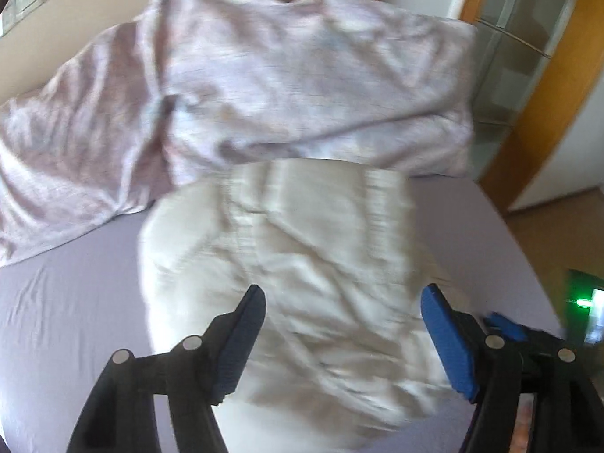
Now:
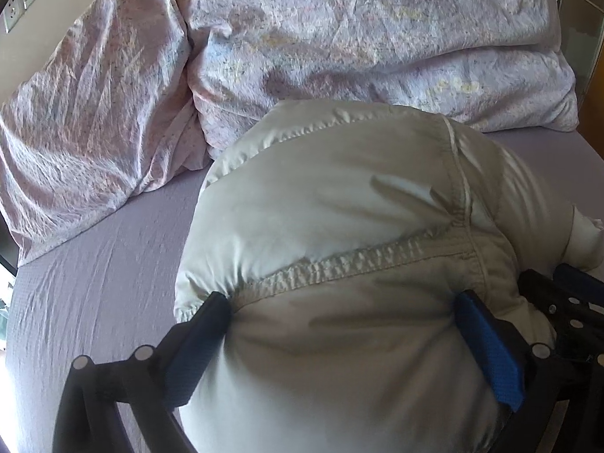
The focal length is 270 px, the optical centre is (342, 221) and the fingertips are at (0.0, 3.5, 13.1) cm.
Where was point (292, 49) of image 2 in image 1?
[239, 124]
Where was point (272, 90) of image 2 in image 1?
[224, 153]
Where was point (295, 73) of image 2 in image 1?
[241, 142]
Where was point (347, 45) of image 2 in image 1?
[276, 124]
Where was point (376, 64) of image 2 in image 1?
[295, 138]
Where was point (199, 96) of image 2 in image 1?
[167, 150]
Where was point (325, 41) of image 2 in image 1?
[261, 119]
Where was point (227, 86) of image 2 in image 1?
[191, 146]
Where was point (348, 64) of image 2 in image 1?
[276, 137]
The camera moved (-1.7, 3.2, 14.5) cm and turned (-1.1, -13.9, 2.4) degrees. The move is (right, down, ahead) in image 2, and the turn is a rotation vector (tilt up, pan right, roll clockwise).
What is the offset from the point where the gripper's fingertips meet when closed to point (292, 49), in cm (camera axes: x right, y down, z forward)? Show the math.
Match in image 1: (239, 124)
Lens distortion: too large to triangulate
Estimated depth ≈ 23.0 cm
Right of the camera ≈ -5.1 cm
Down from the camera ≈ -17.4 cm
From the fingertips = (right, down, depth) - fingertips = (-5.1, -17.4, 23.0) - (0.0, 3.5, 13.1) = (-5.1, -20.9, 9.9) cm
Between the fingers? no
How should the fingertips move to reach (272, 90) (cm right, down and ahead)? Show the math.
Match in image 1: (224, 153)
Lens distortion: too large to triangulate
Estimated depth ≈ 25.0 cm
Right of the camera ≈ -7.2 cm
Down from the camera ≈ -13.5 cm
From the fingertips = (right, down, depth) - fingertips = (-7.2, -13.5, 25.0) - (0.0, 3.5, 13.1) = (-7.2, -17.0, 11.9) cm
Between the fingers? no
